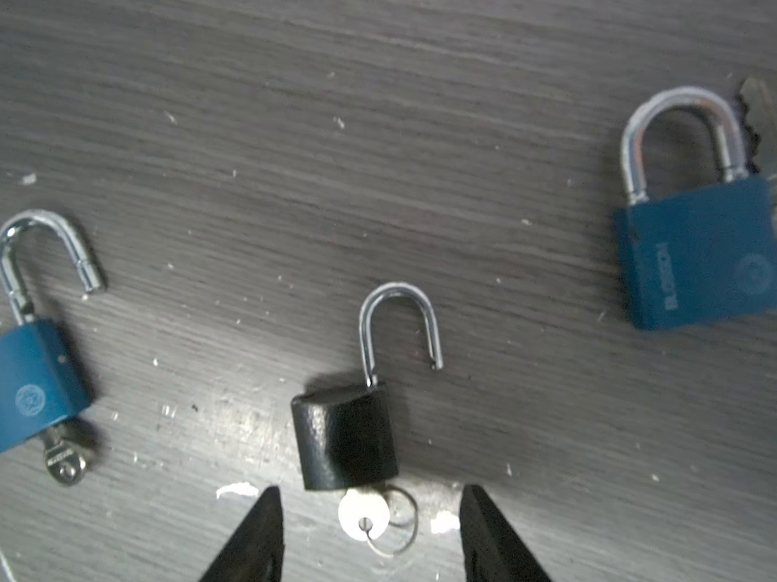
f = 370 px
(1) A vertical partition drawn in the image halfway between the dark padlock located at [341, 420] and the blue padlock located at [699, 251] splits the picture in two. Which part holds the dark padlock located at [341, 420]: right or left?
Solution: left
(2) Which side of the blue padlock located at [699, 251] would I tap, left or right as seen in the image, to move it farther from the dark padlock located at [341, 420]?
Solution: left
